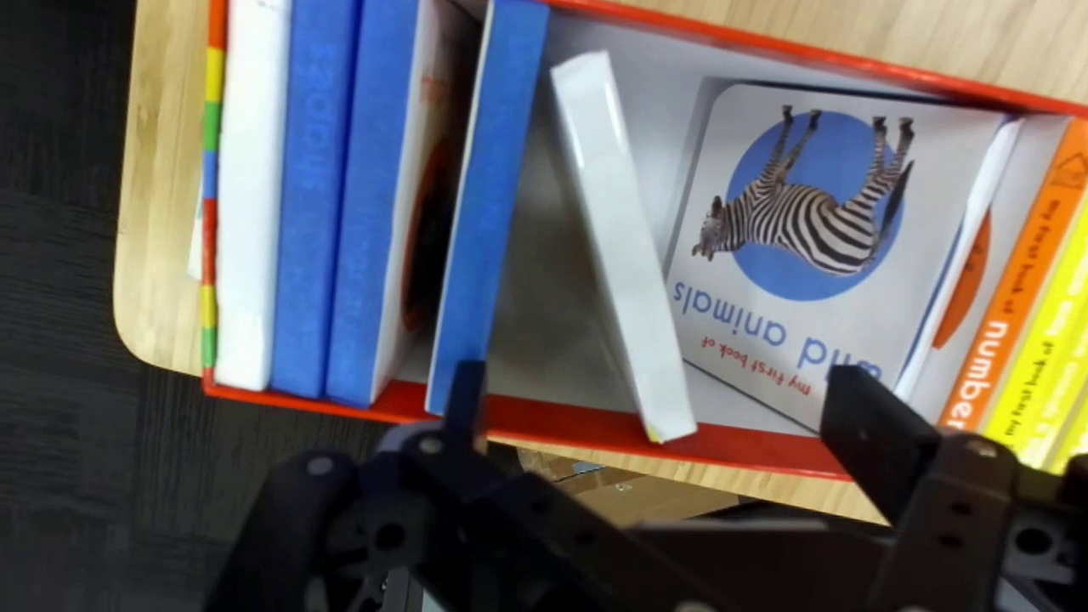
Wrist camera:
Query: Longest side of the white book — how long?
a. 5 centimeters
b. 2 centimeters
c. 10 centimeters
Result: c.
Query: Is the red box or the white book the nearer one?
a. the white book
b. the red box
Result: a.
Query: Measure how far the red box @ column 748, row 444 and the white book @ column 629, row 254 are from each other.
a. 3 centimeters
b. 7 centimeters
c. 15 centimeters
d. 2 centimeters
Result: b.
